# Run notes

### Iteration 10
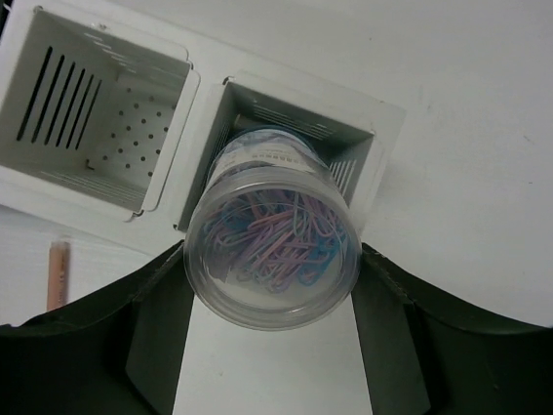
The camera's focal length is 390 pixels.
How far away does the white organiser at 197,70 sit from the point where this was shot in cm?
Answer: 17.3
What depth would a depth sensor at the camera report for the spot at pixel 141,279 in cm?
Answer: 10.3
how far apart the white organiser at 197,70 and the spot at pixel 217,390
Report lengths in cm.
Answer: 25.9
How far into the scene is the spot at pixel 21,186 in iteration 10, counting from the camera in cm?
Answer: 17.4

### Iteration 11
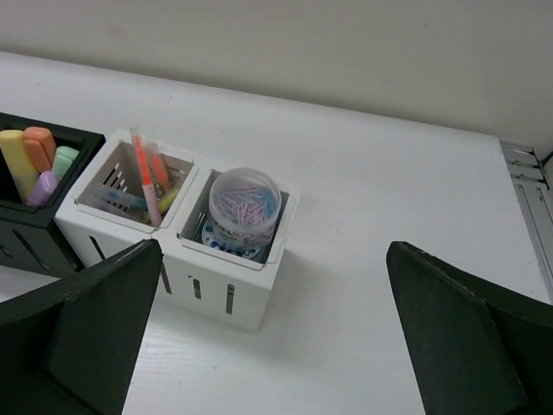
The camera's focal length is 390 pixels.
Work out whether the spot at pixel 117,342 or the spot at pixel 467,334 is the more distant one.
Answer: spot at pixel 117,342
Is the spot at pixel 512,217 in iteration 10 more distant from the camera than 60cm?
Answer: Nope
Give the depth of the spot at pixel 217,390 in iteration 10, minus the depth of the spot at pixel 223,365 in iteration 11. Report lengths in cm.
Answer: -6.0
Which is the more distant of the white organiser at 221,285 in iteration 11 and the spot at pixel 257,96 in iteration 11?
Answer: spot at pixel 257,96 in iteration 11
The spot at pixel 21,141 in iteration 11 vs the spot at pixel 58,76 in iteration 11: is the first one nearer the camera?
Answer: Yep
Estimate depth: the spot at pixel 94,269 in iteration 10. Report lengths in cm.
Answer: 30.5
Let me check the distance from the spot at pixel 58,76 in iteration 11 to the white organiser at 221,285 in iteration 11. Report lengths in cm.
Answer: 46.3
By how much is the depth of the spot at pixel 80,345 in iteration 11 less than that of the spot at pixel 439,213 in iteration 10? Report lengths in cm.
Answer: 22.7
